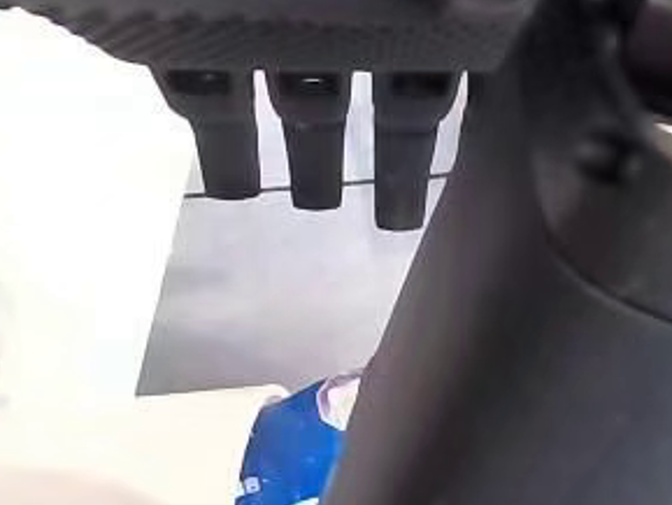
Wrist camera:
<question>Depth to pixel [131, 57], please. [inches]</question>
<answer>3.3 in.</answer>
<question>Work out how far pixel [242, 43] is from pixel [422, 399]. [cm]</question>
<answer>4.3 cm.</answer>
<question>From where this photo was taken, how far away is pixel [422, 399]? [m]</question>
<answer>0.063 m.</answer>
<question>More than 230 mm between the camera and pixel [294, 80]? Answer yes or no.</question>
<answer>No.</answer>
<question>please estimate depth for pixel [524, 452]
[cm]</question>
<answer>5.7 cm.</answer>
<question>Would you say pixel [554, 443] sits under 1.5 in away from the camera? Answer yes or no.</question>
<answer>No.</answer>
